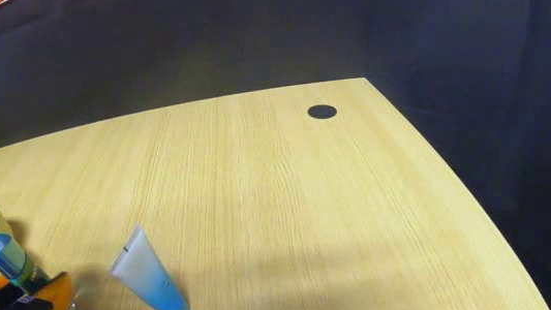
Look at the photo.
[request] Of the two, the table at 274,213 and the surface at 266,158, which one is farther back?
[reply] the surface at 266,158
